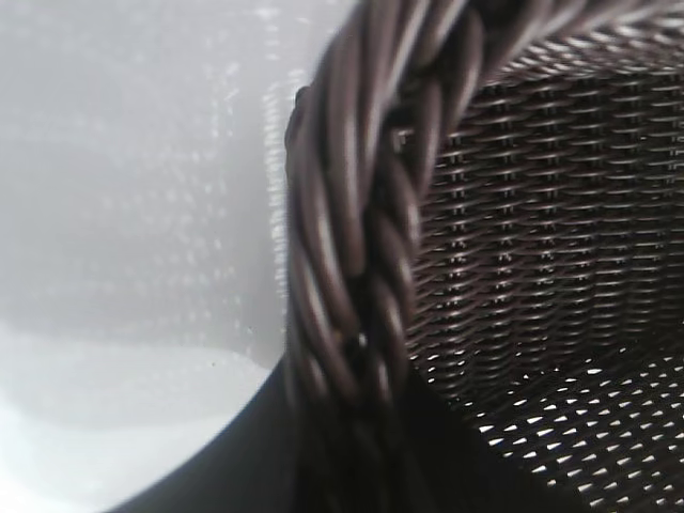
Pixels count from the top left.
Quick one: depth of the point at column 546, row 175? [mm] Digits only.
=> 203
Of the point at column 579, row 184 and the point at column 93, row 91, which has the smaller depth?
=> point at column 93, row 91
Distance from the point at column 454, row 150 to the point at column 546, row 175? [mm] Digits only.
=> 39
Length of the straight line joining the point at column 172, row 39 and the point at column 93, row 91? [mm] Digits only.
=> 30
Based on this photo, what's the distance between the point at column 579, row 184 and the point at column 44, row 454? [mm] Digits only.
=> 220
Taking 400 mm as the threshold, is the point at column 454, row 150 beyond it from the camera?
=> no
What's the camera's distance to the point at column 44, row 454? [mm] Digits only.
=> 202
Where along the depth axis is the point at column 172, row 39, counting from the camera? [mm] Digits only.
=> 177
